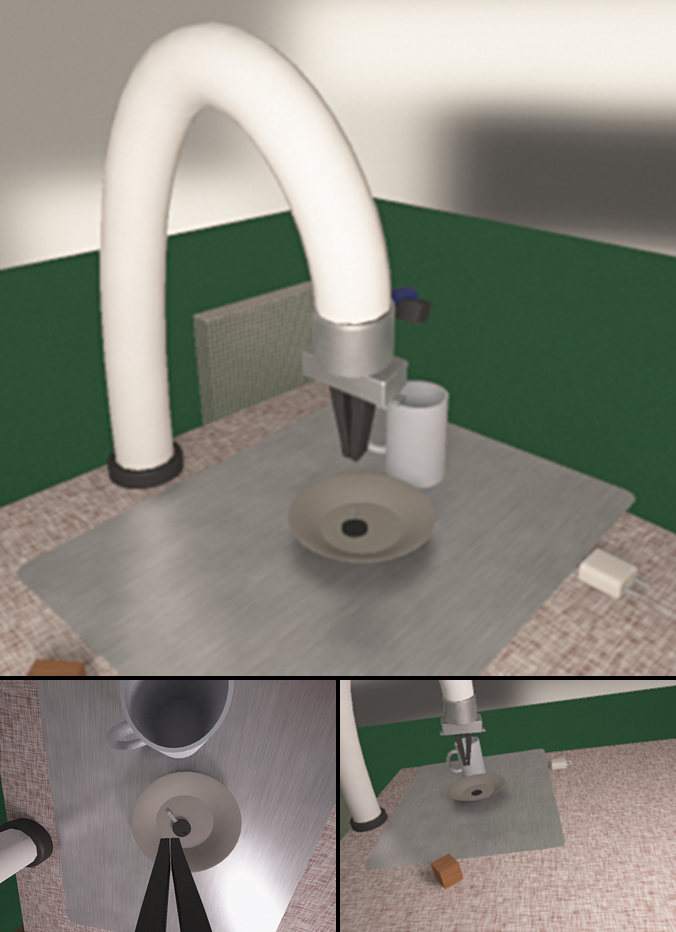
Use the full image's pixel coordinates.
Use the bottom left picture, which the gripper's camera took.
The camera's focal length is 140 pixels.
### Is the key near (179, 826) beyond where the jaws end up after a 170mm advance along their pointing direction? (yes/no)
no

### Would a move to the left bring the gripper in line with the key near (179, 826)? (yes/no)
no

